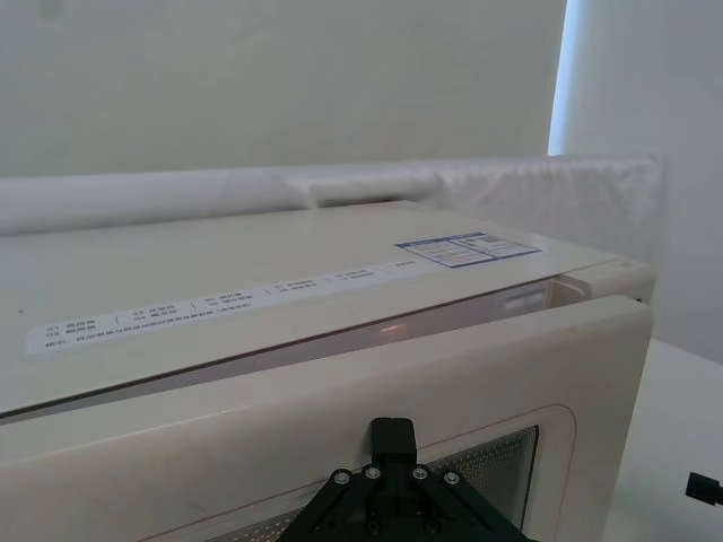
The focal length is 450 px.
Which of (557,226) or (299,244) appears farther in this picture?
(557,226)

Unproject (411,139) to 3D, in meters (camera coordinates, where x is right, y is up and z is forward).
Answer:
(0.071, 0.203, 0.690)

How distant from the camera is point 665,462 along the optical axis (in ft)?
1.56

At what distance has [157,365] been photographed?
174 millimetres

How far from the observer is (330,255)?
0.31 metres

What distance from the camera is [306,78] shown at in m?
0.57

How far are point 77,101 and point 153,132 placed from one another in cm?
7.4

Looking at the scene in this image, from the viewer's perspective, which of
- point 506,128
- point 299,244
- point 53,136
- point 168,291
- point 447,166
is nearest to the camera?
point 168,291

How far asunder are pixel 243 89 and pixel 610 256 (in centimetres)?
43.5

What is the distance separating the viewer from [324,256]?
30.5 centimetres

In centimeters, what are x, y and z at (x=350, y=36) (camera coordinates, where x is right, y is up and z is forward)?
(-1.9, 31.0, 58.7)

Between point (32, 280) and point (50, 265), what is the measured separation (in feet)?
0.10

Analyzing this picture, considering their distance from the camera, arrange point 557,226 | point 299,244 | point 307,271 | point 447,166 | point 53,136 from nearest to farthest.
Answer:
point 307,271 → point 299,244 → point 53,136 → point 447,166 → point 557,226

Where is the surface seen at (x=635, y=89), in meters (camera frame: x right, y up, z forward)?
(0.492, 0.332, 0.809)

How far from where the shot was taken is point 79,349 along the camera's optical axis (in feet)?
0.59

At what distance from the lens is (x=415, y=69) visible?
2.157 ft

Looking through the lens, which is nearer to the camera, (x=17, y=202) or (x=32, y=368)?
(x=32, y=368)

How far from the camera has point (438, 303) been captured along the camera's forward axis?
23.2 cm

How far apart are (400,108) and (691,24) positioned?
1.711ft

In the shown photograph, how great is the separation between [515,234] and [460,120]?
1.372 feet

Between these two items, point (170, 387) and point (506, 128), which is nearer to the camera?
point (170, 387)

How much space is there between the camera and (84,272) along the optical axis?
0.877 ft

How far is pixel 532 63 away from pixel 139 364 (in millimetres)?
836
